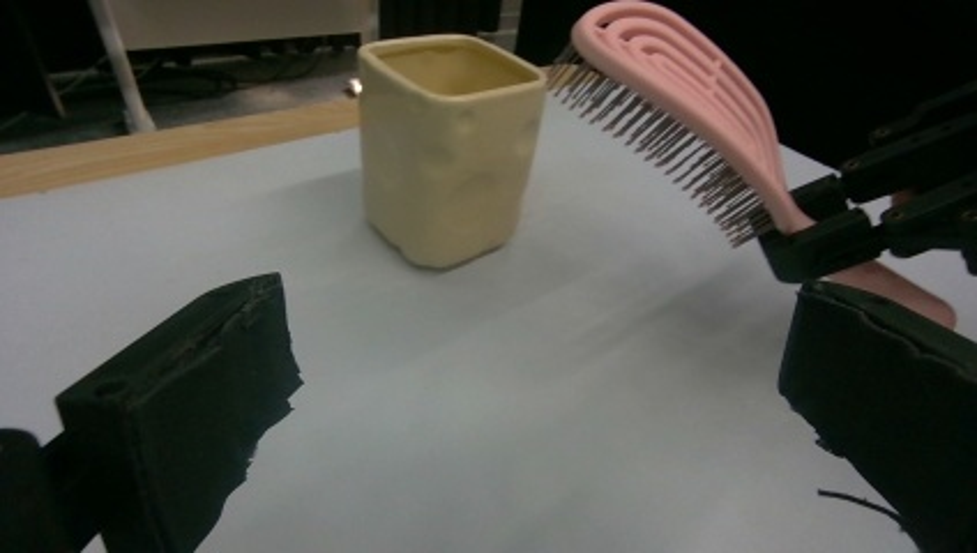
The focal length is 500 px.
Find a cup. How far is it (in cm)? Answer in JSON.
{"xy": [436, 222], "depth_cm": 27.4}
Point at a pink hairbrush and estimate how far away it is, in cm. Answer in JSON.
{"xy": [646, 77], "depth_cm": 17.0}
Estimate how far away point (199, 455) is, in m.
0.065
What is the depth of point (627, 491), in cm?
21.9
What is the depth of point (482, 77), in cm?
30.6
